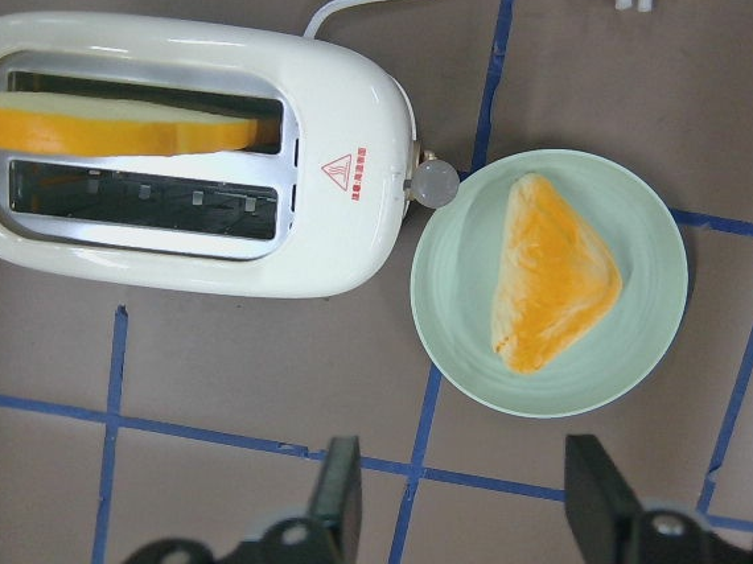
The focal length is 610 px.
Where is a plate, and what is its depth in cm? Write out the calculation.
Pixel: (456, 260)
Opposite edges: (452, 381), (647, 186)
Size in pixels = √((647 − 452)² + (381 − 186)²) = 276 px
True size ≈ 19.6 cm
Distance from the camera = focal length × true size ÷ size in pixels = 610 × 19.6 ÷ 276 = 43.3 cm
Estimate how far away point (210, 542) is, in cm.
49.8
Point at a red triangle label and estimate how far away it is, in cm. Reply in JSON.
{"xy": [338, 168], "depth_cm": 28.8}
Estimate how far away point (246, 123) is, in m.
0.289
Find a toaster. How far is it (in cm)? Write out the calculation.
Pixel: (295, 214)
Opposite edges: (186, 290), (211, 24)
Size in pixels = √((211 − 186)² + (290 − 24)²) = 267 px
True size ≈ 12.6 cm
Distance from the camera = focal length × true size ÷ size in pixels = 610 × 12.6 ÷ 267 = 28.8 cm
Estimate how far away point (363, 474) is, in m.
0.489
